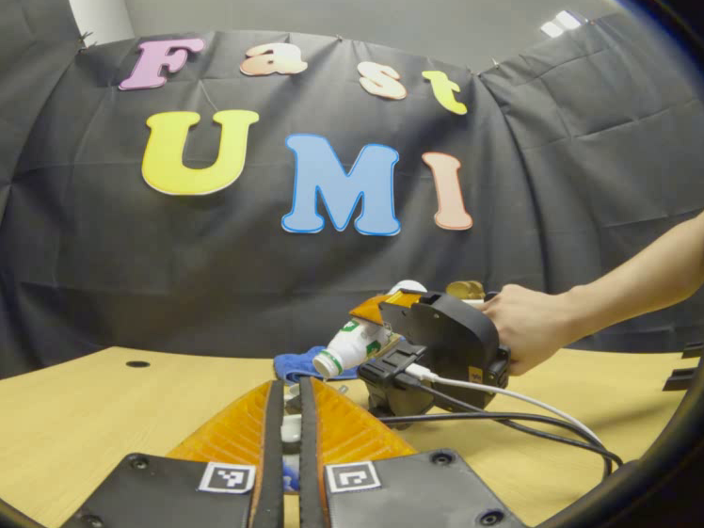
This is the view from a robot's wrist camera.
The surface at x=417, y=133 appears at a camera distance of 0.96 m.
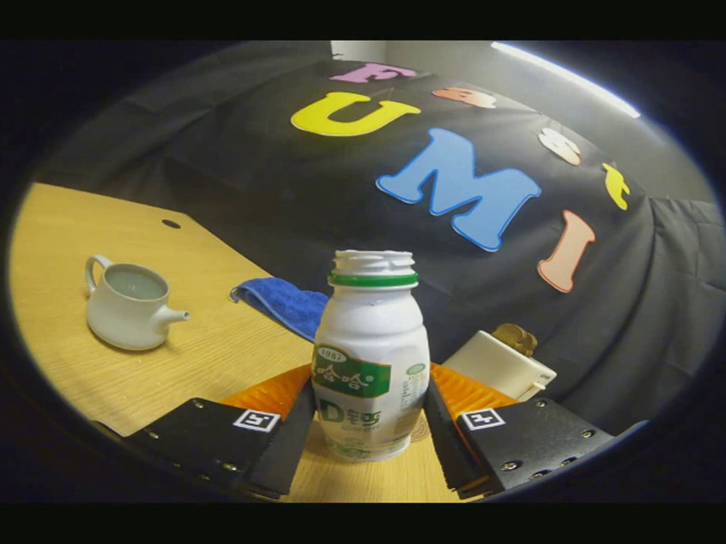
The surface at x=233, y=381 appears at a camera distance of 0.16 m.
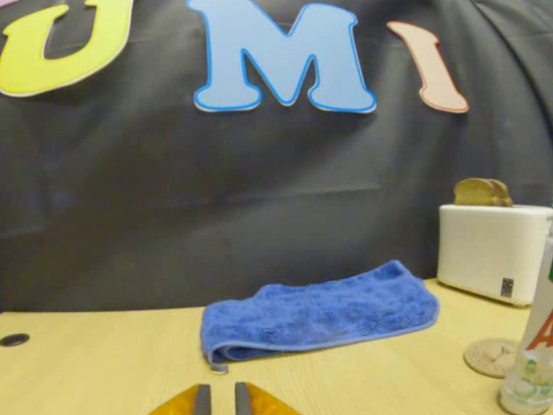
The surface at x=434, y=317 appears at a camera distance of 0.37 m.
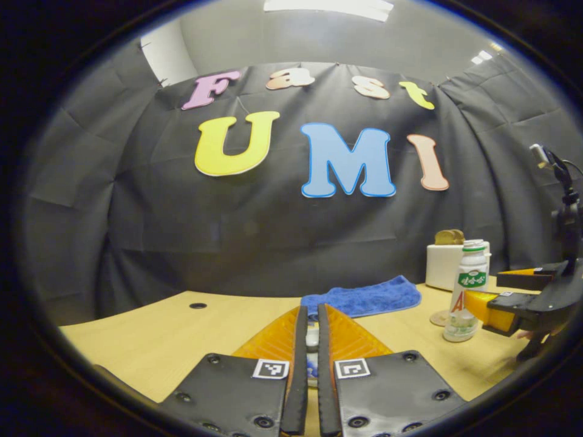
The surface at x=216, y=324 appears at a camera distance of 0.38 m.
